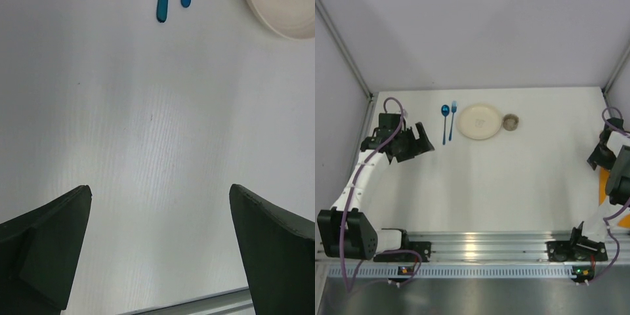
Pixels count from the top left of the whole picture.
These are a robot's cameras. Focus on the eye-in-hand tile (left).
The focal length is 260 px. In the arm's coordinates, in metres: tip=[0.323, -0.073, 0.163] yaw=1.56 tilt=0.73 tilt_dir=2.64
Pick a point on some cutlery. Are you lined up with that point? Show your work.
Cutlery: at (164, 10)
Spot straight below the gripper: (108, 146)
Offset right in the image ≈ 0.063 m
Offset up in the image ≈ 0.139 m
Image right, in the arm's axes = (cos(yaw), sin(yaw)) = (cos(1.56), sin(1.56)) = (0.011, 1.000)
Image up, in the arm's axes = (-sin(yaw), cos(yaw)) = (-1.000, 0.011)
Move = offset right · image right + offset up · image up = 0.063 · (0.011, 1.000) + 0.139 · (-1.000, 0.011) = (-0.138, 0.065) m
Target = tip + move = (0.323, -0.073) + (-0.138, 0.065) = (0.185, -0.008) m
Distance to move = √((-0.138)² + 0.065²) = 0.153 m
Lined up (within 0.02 m)? 0.153 ≥ 0.02, so no
